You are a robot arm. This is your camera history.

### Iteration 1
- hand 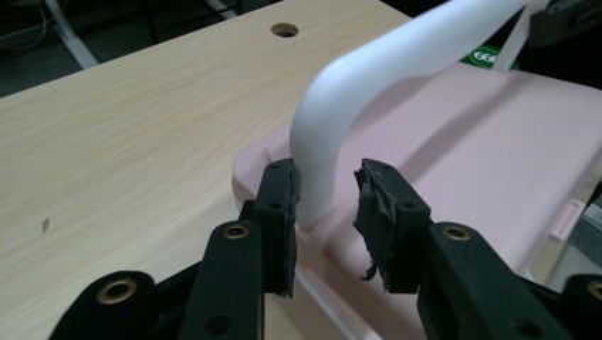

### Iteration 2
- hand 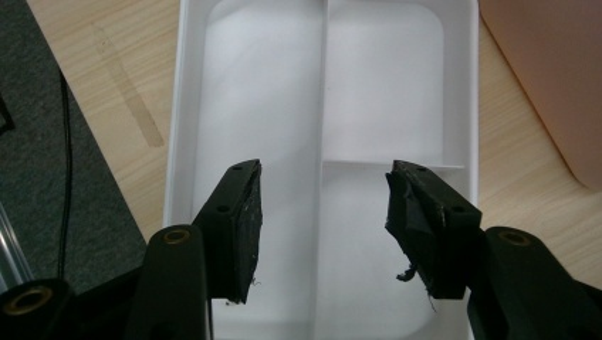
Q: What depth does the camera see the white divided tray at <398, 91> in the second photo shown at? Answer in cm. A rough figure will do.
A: about 19 cm
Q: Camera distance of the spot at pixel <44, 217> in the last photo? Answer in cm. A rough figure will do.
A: about 79 cm
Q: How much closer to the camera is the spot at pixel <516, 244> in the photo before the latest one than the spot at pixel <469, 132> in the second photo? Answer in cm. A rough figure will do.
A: 3 cm
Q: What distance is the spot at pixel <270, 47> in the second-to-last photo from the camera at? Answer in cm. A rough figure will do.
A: about 52 cm
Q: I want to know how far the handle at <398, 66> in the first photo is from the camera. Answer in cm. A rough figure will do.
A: about 10 cm
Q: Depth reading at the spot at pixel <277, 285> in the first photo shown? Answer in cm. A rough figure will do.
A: about 8 cm
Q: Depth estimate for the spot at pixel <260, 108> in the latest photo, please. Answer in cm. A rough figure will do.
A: about 19 cm
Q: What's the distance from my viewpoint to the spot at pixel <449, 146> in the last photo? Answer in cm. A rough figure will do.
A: about 18 cm
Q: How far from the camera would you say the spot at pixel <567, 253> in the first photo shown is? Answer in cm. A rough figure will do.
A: about 43 cm
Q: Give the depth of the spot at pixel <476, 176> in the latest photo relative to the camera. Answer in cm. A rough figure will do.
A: about 16 cm
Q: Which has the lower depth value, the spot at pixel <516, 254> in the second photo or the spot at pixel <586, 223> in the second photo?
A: the spot at pixel <516, 254> in the second photo
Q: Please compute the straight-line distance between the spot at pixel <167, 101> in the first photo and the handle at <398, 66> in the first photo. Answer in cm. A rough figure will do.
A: about 40 cm
